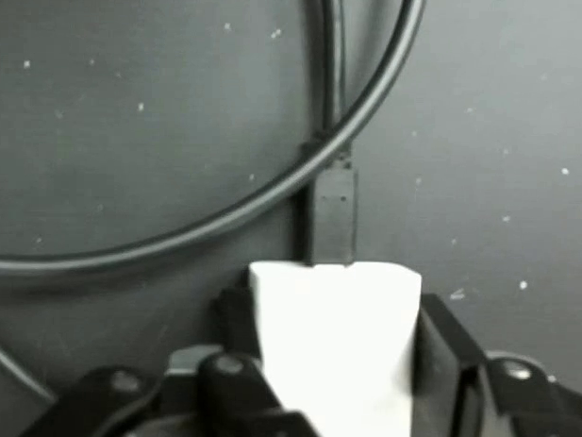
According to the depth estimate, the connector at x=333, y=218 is 7 inches from the camera.
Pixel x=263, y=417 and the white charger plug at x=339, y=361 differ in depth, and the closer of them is pixel x=263, y=417.
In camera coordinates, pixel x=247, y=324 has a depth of 6 inches.
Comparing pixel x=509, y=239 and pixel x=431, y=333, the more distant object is pixel x=509, y=239.
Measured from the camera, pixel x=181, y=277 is 7 inches away.
